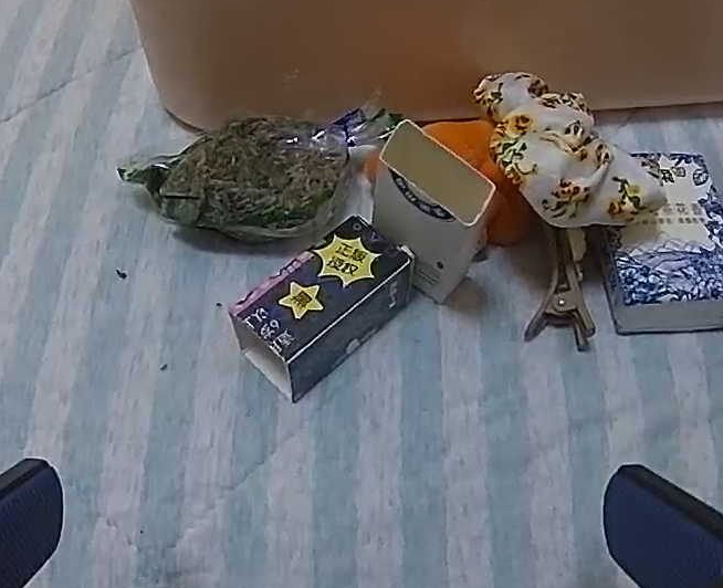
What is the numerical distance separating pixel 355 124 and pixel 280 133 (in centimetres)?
2.6

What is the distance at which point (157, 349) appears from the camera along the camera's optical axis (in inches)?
9.73

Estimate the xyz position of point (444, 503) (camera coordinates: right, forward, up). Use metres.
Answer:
(0.023, 0.225, -0.058)

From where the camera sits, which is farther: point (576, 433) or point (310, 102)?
point (310, 102)

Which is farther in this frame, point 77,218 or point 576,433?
point 77,218

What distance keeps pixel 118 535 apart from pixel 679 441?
0.17m

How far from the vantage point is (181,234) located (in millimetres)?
273

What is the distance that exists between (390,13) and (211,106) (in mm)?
74

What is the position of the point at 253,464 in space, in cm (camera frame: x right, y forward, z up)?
(-3.0, 22.8, -4.8)

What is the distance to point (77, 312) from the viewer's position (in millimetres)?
253

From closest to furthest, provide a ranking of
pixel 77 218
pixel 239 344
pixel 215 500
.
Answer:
pixel 215 500, pixel 239 344, pixel 77 218

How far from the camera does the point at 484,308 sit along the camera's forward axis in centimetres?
26.1

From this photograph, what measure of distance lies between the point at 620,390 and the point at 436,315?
0.207 feet

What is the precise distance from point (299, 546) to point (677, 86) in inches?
8.85

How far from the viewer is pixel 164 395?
23.8cm

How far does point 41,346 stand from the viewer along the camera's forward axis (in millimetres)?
245

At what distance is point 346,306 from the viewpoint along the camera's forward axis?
0.762 ft

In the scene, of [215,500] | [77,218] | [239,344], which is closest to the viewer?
[215,500]

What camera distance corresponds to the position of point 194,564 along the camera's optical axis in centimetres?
21.1

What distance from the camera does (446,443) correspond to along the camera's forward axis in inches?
9.24

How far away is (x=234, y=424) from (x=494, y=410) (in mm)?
76

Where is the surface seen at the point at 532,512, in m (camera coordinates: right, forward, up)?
(0.048, 0.224, -0.062)
